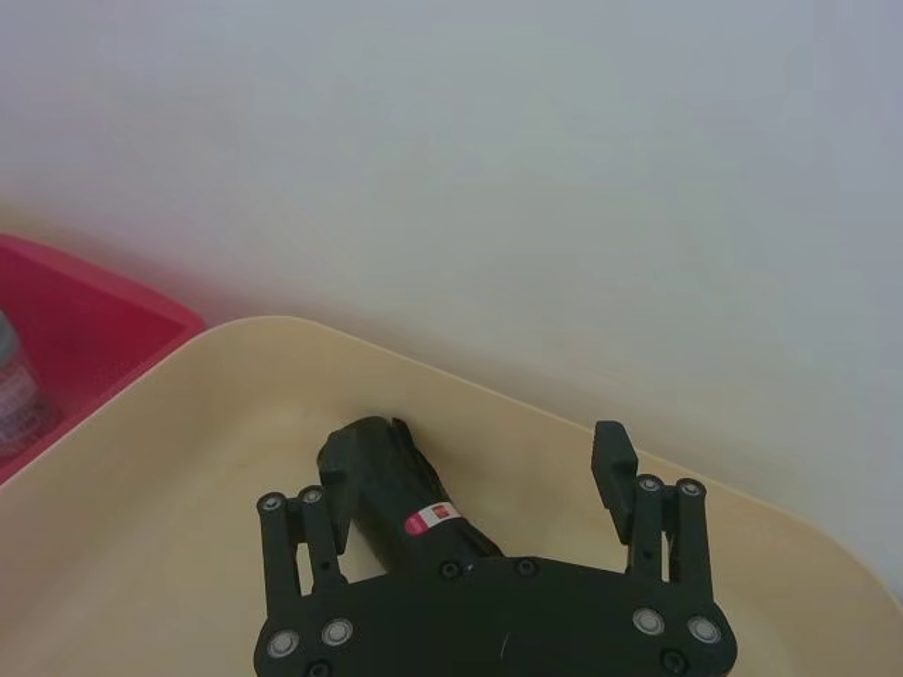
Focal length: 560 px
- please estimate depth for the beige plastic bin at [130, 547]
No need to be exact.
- ~28 centimeters
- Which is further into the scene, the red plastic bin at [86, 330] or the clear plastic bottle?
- the red plastic bin
